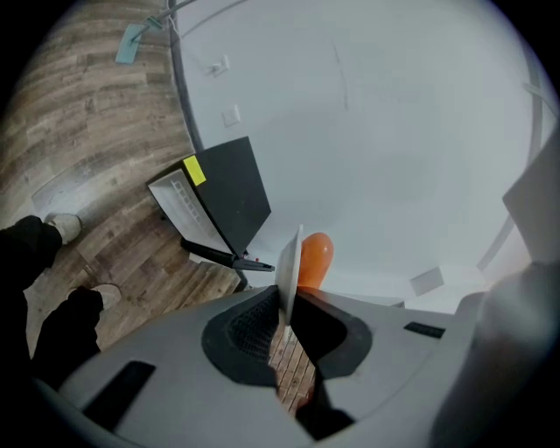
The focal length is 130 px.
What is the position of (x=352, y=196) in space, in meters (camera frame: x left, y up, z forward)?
(-0.332, 0.124, 0.566)

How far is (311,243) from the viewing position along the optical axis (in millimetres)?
111

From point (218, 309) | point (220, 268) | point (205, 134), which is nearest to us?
point (218, 309)

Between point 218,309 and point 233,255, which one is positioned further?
point 233,255

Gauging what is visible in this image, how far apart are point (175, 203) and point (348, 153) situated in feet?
2.94

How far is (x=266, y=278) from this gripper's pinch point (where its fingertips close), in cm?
106.6

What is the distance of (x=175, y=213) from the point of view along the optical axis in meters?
0.63

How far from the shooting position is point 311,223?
740 mm

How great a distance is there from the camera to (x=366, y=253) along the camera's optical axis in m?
0.72

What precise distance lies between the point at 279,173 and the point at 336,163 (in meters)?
0.27

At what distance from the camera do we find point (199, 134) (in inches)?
25.50

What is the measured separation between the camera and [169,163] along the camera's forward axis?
595mm

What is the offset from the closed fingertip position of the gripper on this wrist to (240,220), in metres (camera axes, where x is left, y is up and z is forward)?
(0.177, 0.062, 0.423)

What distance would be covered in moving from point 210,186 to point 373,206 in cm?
68.7

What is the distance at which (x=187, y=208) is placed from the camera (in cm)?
51.7

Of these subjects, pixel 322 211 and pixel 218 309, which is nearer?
pixel 218 309

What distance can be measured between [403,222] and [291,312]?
29.63 inches

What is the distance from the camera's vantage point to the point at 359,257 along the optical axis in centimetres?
76.0

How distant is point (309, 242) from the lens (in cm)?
11.2

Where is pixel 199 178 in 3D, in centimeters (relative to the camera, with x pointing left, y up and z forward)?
(24.3, 13.2, 34.9)

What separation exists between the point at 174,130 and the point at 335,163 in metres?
0.93

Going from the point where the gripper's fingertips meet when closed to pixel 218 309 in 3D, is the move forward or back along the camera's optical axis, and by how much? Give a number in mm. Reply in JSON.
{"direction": "back", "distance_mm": 47}

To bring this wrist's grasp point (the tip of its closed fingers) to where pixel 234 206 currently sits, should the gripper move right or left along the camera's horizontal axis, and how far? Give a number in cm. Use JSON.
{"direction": "left", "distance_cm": 19.0}

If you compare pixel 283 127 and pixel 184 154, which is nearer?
pixel 283 127

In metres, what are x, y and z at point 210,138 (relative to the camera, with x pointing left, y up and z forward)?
(0.412, 0.494, 0.642)

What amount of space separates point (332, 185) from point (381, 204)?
0.827 feet

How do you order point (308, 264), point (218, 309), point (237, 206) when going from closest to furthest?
point (218, 309) → point (308, 264) → point (237, 206)
